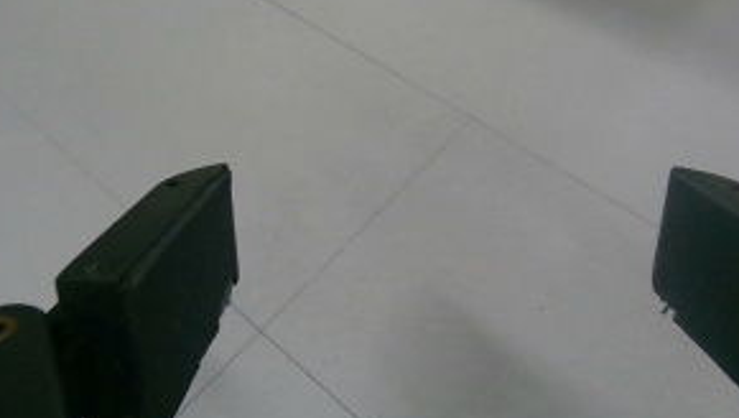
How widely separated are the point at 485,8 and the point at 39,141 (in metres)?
0.163

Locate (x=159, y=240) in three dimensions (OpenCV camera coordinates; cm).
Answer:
(-2.7, 0.4, 7.4)

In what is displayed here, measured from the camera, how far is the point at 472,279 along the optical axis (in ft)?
0.494

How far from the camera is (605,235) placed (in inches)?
6.17

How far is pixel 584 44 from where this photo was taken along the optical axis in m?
0.198

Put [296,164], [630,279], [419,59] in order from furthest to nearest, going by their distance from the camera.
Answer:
[419,59] → [296,164] → [630,279]

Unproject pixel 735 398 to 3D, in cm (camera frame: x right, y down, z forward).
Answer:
(8.9, 4.6, 13.3)

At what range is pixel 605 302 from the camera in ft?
0.480

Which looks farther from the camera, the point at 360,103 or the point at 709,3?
the point at 709,3

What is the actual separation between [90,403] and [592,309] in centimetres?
11.9

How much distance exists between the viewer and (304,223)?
0.161 m

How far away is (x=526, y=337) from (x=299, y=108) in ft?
0.330

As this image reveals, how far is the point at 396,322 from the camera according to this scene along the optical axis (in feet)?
0.476

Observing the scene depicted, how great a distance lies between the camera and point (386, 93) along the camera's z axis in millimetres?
187

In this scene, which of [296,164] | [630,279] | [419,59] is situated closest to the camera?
[630,279]

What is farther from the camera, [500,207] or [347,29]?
[347,29]

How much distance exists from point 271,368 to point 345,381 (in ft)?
0.060

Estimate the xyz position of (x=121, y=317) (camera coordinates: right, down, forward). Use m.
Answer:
(-0.029, 0.012, 0.066)

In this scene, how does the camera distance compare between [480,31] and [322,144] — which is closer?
[322,144]

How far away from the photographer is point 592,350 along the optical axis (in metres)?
0.140

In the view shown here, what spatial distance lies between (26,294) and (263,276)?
0.062 metres

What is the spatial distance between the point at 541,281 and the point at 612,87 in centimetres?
8.1

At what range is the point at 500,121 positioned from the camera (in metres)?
0.180
